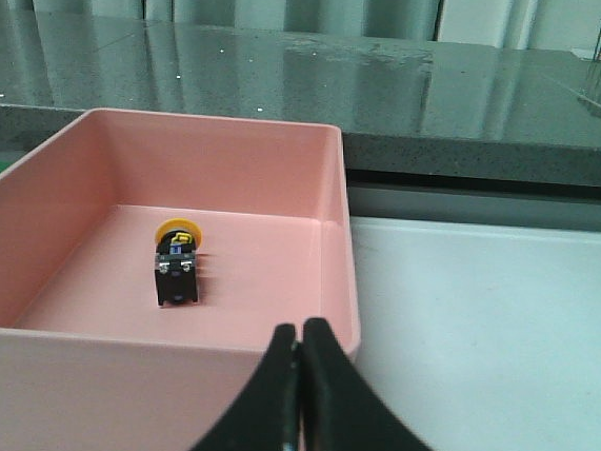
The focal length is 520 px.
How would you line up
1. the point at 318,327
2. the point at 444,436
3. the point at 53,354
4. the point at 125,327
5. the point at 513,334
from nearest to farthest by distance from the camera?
1. the point at 318,327
2. the point at 53,354
3. the point at 444,436
4. the point at 125,327
5. the point at 513,334

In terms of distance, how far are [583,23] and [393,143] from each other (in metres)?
0.81

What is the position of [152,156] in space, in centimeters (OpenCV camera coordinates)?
(-14.6, -6.8, 51.0)

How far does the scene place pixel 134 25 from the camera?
3.167ft

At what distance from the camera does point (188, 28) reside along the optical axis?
987mm

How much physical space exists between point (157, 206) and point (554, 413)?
394 mm

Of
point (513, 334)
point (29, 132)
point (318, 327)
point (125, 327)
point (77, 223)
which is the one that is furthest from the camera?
point (29, 132)

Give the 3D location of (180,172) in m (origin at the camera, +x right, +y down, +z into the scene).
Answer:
(-0.120, -0.053, 0.518)

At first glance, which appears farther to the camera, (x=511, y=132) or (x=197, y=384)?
(x=511, y=132)

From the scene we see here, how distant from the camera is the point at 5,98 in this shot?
20.54 inches

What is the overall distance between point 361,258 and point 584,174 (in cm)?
24.6

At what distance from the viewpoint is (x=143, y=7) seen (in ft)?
3.63

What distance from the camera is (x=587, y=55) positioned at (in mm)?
1035

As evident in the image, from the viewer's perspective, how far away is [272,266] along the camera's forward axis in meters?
0.45

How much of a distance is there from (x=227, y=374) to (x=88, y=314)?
0.20 meters

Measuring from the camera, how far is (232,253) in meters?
0.47

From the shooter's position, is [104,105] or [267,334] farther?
[104,105]

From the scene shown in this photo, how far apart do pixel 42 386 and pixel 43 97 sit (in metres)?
0.39

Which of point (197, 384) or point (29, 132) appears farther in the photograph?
point (29, 132)

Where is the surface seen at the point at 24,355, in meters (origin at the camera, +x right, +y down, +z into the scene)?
(-0.120, 0.057, 0.228)

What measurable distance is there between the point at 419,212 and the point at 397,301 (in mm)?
156

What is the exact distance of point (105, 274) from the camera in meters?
0.42

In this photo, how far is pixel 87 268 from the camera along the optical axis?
0.43m
